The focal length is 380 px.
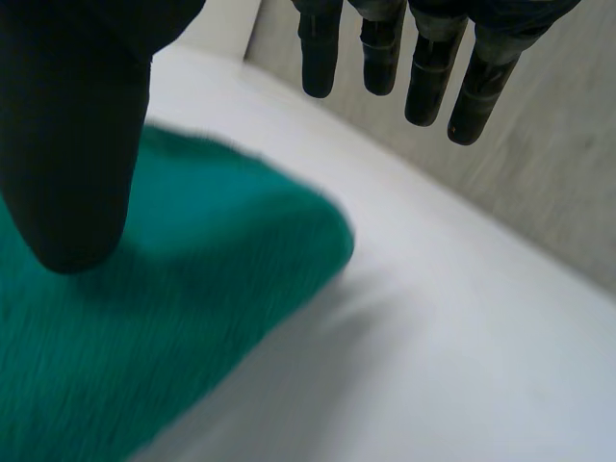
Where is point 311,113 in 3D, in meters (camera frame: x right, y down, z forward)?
(0.012, -0.205, 0.679)

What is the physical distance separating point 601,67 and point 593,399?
413 millimetres

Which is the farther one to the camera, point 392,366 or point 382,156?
point 382,156

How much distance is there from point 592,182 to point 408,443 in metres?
0.480

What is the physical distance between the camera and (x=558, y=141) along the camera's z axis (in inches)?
19.92

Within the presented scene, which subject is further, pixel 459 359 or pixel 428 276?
pixel 428 276

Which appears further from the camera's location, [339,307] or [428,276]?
[428,276]

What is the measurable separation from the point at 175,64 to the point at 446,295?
526mm

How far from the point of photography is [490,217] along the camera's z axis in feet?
1.882

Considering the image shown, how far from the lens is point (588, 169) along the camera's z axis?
19.27 inches

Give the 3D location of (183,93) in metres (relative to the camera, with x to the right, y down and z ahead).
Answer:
(-0.153, -0.170, 0.478)

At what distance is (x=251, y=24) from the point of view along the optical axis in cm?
81.1

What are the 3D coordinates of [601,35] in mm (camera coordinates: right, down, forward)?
(365, -238, 464)

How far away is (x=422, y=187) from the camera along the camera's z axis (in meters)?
0.562

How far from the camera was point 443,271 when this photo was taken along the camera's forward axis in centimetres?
34.1

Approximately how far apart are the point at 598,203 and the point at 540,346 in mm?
297

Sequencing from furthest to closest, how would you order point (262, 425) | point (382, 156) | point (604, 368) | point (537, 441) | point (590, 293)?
point (382, 156) → point (590, 293) → point (604, 368) → point (537, 441) → point (262, 425)

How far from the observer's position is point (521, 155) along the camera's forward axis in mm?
537

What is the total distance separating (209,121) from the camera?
1.408 ft

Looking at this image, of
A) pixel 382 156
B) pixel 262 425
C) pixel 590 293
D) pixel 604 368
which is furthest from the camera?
pixel 382 156

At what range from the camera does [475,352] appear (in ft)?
0.839

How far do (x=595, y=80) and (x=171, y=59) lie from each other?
0.599 metres

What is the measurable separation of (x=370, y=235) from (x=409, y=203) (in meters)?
0.147
